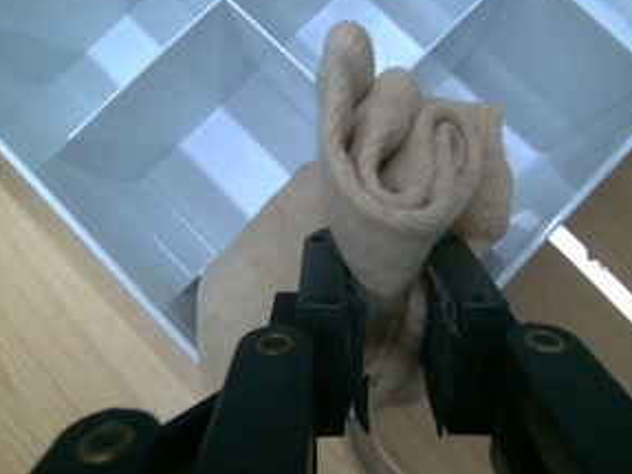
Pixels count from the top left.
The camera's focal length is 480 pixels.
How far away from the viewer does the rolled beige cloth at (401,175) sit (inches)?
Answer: 3.0 in.
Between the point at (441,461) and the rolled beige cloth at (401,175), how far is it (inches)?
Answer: 6.2 in.
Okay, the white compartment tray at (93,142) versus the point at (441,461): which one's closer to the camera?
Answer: The white compartment tray at (93,142).
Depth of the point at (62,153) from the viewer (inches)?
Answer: 6.2 in.
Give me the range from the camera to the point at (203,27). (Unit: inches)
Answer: 6.3 in.
